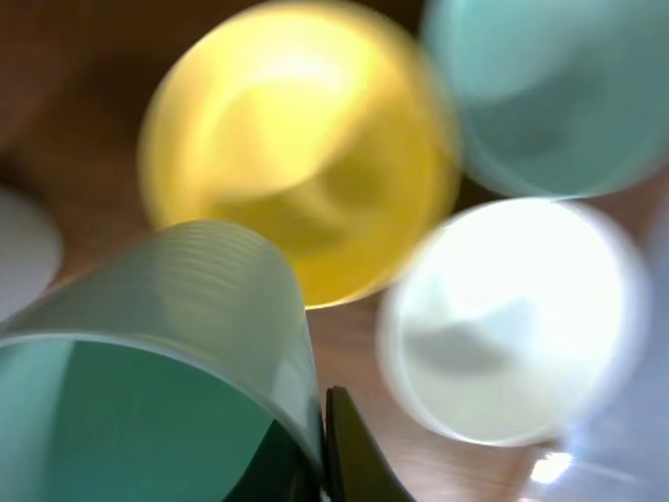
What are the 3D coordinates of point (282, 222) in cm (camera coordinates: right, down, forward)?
(-2.6, -1.4, 22.7)

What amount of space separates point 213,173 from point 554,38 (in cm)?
18.3

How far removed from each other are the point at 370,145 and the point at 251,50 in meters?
0.071

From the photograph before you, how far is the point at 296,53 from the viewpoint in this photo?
0.195 metres

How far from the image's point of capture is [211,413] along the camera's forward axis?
0.132m

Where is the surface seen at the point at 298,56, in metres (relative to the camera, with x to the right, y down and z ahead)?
(-0.016, -0.085, 0.198)

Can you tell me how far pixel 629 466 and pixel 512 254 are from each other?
17.0cm

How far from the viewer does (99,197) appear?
0.216 metres

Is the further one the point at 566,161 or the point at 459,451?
the point at 459,451

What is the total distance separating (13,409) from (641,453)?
0.342 m

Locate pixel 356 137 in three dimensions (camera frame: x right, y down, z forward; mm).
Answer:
(10, -56, 224)

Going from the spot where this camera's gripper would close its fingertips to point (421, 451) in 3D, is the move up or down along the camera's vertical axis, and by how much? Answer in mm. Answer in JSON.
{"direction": "down", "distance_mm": 85}

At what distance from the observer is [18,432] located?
0.100 meters

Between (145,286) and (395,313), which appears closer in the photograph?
(145,286)

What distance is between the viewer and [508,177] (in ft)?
0.724

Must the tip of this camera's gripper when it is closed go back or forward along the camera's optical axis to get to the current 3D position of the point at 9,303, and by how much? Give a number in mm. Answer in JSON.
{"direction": "forward", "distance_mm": 60}

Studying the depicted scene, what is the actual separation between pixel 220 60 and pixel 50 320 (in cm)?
14.0

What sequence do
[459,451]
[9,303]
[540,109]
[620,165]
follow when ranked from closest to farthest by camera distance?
[9,303]
[620,165]
[540,109]
[459,451]

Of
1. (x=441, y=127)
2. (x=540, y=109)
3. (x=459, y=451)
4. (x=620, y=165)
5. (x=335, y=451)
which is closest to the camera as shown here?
(x=335, y=451)

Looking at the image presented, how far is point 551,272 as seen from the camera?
0.243 m

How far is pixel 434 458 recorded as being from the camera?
0.890ft

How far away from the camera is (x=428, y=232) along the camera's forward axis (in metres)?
0.190

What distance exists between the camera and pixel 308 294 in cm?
19.9

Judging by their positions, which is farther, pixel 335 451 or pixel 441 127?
pixel 441 127

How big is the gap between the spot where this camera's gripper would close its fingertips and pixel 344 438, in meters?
0.026

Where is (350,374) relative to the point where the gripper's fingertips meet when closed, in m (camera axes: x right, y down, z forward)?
(0.012, 0.035, 0.158)

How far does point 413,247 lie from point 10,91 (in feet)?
0.643
